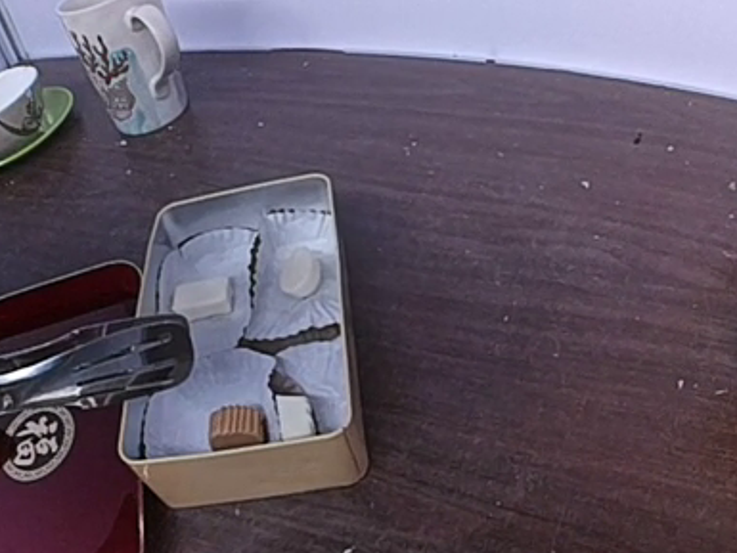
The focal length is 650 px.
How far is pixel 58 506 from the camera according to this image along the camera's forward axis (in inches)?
12.59

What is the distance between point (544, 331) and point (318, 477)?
0.151 meters

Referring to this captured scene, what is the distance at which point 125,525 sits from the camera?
1.010 ft

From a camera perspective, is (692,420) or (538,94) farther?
(538,94)

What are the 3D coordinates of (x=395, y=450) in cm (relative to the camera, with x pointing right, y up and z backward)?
(1.3, -8.8, -32.1)

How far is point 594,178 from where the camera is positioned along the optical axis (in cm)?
44.3

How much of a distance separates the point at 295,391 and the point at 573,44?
0.421 metres

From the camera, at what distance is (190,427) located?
1.112 feet

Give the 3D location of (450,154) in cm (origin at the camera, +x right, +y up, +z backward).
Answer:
(6.2, 9.3, -48.4)

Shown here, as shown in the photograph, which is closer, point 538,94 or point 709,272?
point 709,272

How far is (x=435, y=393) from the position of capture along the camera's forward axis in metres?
0.341

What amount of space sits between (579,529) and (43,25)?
0.888 metres

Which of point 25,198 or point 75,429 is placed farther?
point 25,198

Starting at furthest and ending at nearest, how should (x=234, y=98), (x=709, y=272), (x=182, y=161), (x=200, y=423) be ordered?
(x=234, y=98)
(x=182, y=161)
(x=709, y=272)
(x=200, y=423)

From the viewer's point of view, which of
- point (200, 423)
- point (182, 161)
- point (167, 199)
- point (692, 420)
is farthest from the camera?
point (182, 161)

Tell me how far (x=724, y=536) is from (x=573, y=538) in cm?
7.5

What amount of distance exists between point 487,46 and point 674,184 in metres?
0.253

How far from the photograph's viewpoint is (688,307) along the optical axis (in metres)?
0.353

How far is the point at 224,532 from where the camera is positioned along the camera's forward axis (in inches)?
11.87

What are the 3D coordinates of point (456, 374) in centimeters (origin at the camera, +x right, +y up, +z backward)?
(4.8, -5.3, -34.7)

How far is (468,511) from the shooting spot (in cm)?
29.1

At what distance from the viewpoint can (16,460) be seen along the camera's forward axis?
0.344m

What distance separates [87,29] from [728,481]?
56.4cm
